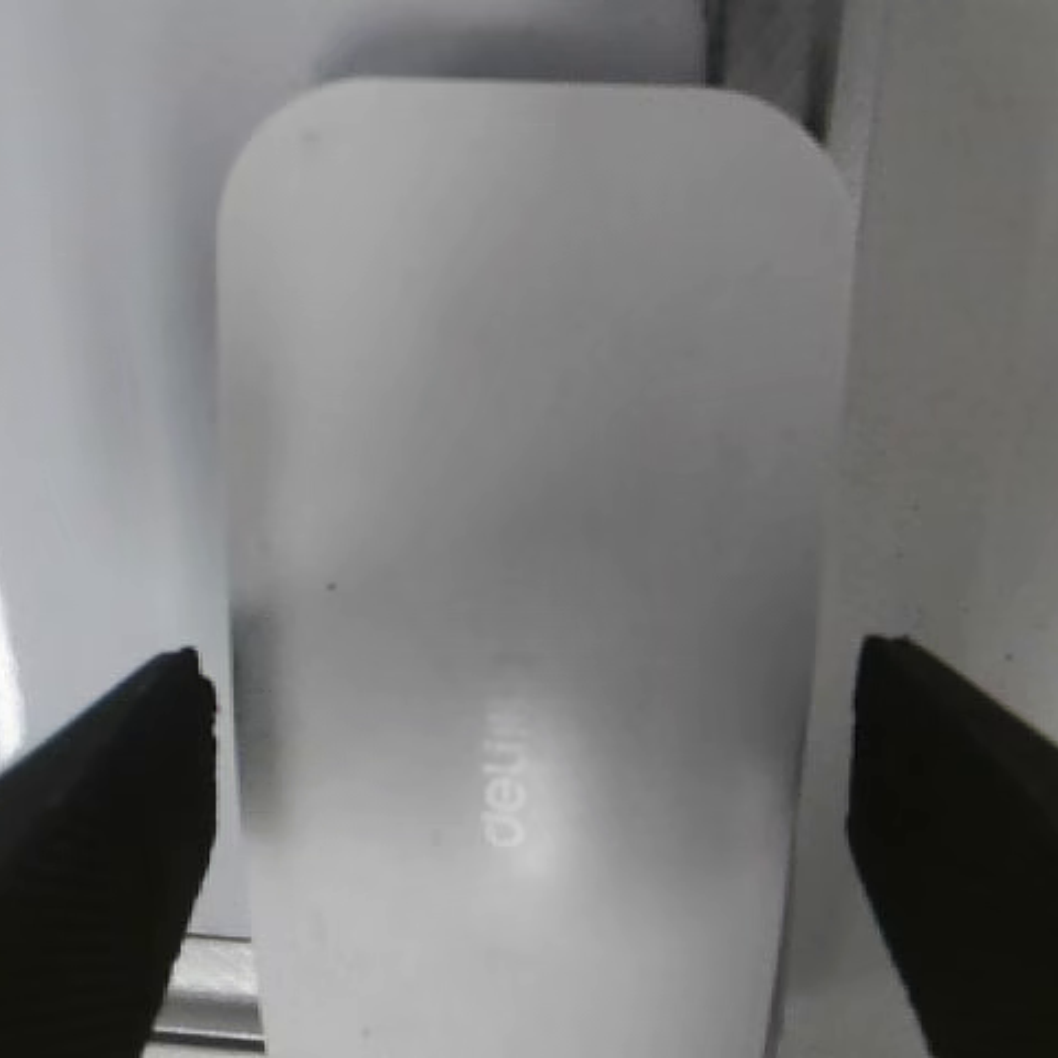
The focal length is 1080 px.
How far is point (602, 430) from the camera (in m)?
0.11
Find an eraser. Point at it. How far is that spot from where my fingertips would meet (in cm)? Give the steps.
Where the fingertips would meet: pixel (528, 715), depth ≈ 12.1 cm
Eraser: pixel (523, 574), depth ≈ 10.9 cm
Ahead = object depth − fingertip depth = 10.9 − 12.1 = -1.2 cm
Right of the fingertips ≈ 0.0 cm
Down from the fingertips ≈ -1.7 cm
Distance = √(ahead² + right² + down²) = √((-1.2)² + 0.0² + (-1.7)²) = 2.1 cm
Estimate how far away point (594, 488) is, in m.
0.11
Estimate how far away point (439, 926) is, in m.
0.12
